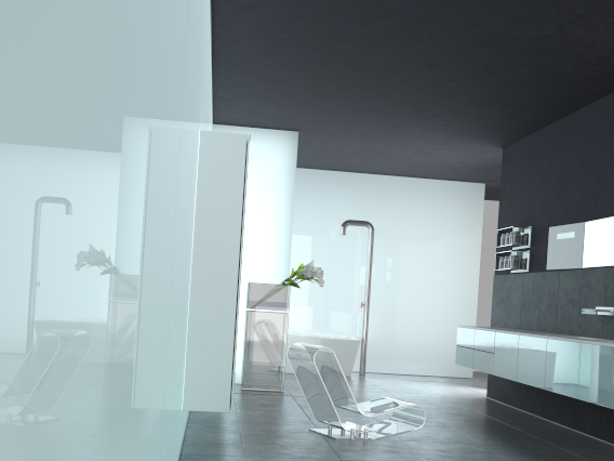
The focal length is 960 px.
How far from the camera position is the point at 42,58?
1.09m

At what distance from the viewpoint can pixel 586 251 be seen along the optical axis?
10789mm

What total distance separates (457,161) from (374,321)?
3694 mm

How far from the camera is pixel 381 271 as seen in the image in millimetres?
18195

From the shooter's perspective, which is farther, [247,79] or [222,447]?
[247,79]

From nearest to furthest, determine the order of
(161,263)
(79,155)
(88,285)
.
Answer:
(79,155) < (88,285) < (161,263)

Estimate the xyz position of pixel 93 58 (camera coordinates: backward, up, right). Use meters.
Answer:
(-1.49, 0.26, -0.32)

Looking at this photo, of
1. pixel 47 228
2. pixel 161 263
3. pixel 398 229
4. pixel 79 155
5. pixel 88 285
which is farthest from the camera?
pixel 398 229

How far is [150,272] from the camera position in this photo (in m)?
3.02

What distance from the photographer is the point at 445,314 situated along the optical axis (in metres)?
18.3

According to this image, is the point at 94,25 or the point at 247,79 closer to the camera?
the point at 94,25

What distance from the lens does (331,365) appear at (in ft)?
29.8

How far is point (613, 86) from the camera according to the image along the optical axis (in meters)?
10.3

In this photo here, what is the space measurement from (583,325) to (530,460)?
2861mm

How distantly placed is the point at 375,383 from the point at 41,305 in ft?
48.5

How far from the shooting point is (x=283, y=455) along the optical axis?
7820 mm

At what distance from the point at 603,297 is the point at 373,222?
829 cm

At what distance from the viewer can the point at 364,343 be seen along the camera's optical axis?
56.8ft

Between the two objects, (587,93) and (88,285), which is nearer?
(88,285)

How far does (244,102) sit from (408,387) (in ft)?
18.0

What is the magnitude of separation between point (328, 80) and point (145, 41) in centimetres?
877

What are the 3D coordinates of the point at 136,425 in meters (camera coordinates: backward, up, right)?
(-2.79, -0.57, -0.50)

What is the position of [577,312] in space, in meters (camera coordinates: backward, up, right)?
(-10.93, -0.94, 3.13)
